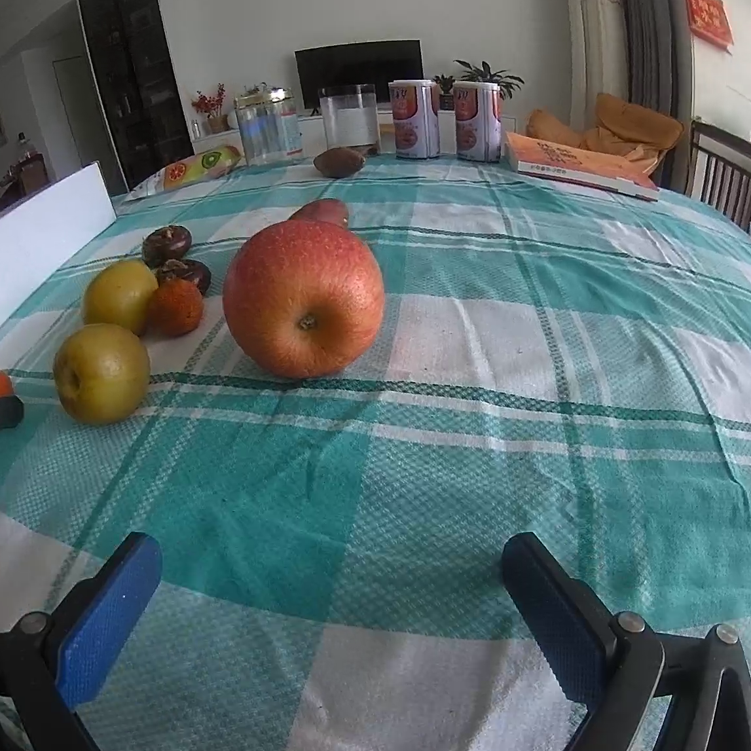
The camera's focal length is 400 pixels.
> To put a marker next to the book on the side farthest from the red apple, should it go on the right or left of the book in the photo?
right
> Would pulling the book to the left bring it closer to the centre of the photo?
yes
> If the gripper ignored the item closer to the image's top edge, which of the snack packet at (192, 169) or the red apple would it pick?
the red apple
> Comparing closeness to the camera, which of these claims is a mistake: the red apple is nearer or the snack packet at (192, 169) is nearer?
the snack packet is nearer
